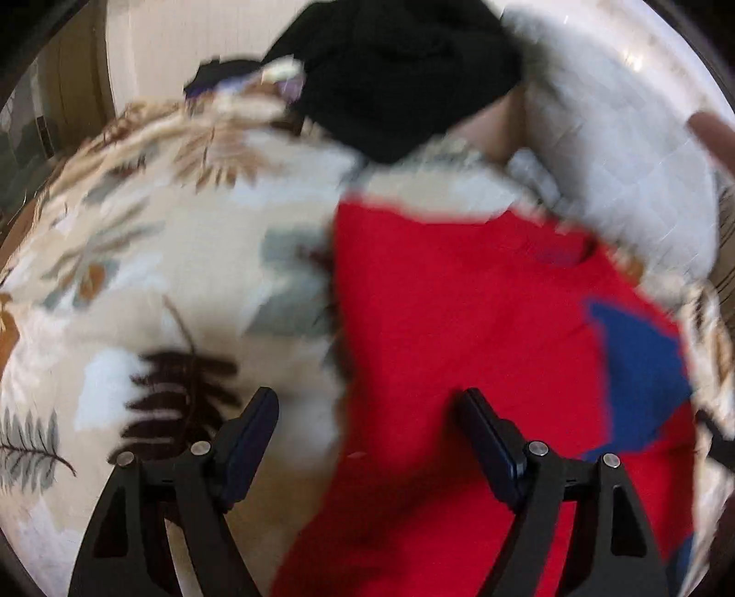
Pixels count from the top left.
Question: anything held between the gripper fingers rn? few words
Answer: nothing, fingers are open

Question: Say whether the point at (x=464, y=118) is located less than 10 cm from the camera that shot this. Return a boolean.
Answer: false

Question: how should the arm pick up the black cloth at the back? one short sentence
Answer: Pinch a raised fold and lift slowly, since it's soft and will sag.

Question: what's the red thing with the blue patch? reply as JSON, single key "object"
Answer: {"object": "garment"}

